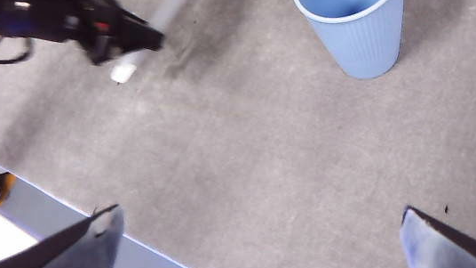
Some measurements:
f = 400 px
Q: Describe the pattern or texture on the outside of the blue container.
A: Fine vertical ribs
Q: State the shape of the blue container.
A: Round, tapering towards the base
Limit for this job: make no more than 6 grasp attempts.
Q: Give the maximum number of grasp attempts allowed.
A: 6 attempts
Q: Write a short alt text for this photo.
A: Blue ribbed container on a grey surface
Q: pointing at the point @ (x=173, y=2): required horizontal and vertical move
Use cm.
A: 11.4 cm to the left; 4.8 cm up
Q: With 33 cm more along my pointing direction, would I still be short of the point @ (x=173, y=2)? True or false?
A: true
